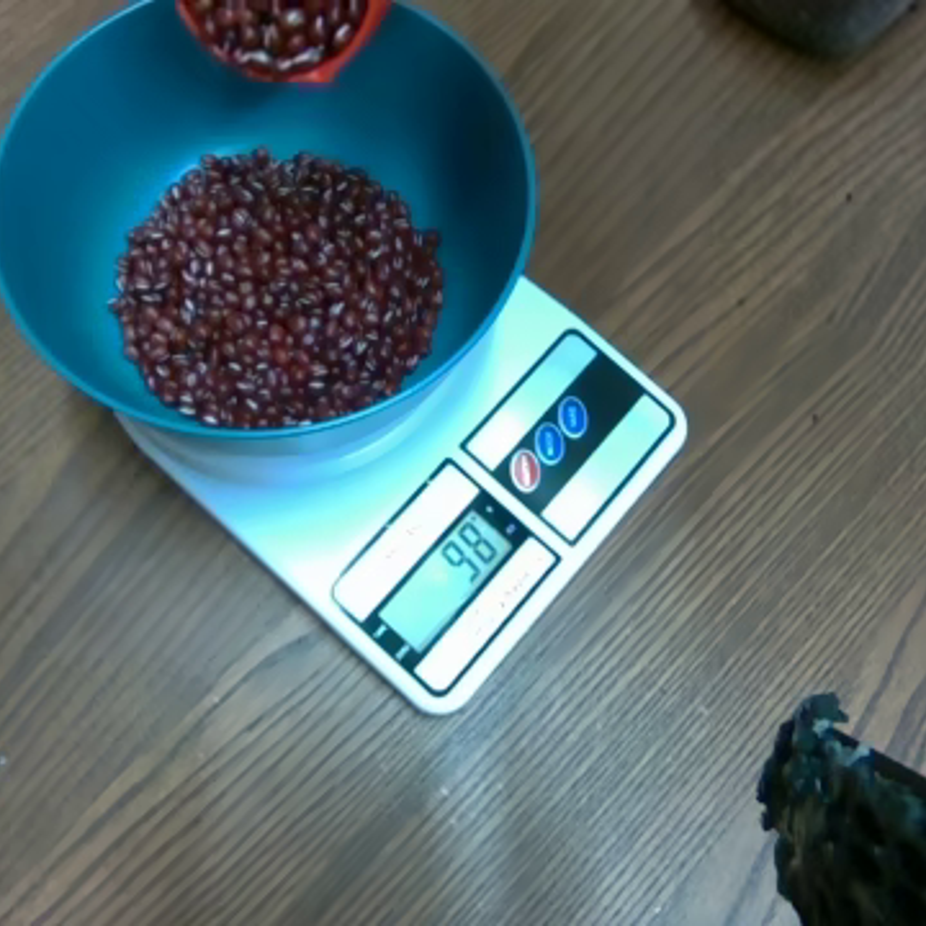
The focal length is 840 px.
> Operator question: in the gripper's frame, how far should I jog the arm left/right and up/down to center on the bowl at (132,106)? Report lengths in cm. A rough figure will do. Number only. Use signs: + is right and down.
(-9, -6)
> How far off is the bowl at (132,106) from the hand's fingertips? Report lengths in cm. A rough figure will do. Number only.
27
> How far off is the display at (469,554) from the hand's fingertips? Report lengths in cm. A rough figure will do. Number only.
21
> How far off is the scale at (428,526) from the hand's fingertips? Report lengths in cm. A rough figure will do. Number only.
21
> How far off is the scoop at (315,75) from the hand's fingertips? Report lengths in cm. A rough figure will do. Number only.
19
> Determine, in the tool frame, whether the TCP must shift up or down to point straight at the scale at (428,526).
down
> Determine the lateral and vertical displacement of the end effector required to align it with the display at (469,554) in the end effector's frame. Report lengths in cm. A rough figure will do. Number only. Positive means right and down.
(3, 9)
